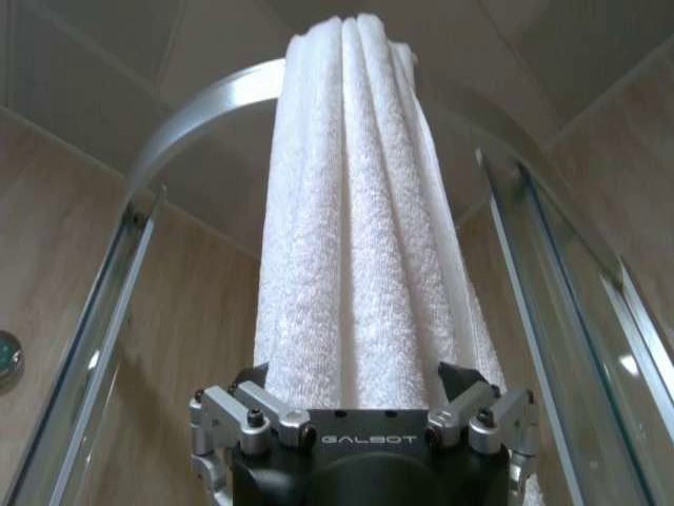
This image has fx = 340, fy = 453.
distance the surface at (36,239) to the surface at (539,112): 1.29 m
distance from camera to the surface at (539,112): 0.92 m
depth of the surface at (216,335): 1.00 m
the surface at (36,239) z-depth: 0.82 m
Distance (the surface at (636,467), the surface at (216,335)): 0.93 m
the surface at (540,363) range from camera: 0.39 m
